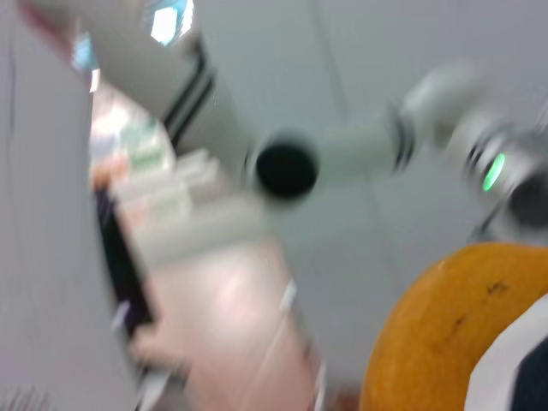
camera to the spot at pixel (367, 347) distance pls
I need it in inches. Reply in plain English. Along the camera's viewing axis, the spot at pixel (367, 347) is 69.4in out.
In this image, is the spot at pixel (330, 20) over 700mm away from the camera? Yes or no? yes
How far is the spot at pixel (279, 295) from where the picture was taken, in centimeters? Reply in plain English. From the viewpoint of this photo, the spot at pixel (279, 295) is 209.4cm away.
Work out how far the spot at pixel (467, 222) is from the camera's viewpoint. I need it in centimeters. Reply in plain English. The camera sees the spot at pixel (467, 222) at a depth of 146.8cm.
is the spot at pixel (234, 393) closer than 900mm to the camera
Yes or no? no
